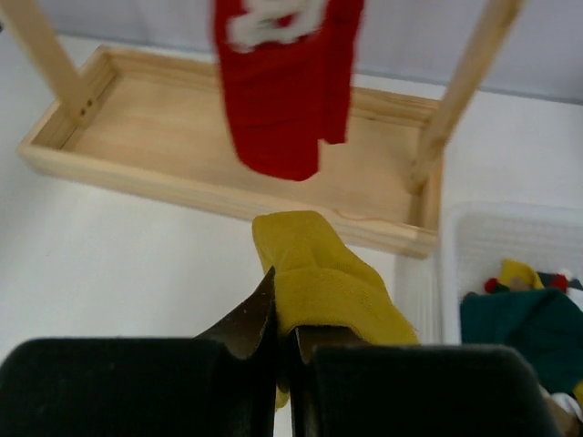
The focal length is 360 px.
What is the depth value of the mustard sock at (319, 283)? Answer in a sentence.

The depth of the mustard sock at (319, 283) is 0.103 metres.

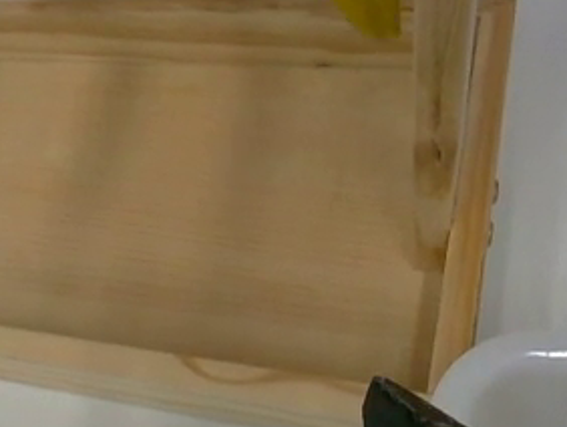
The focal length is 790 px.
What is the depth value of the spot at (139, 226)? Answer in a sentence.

The depth of the spot at (139, 226) is 0.453 metres.

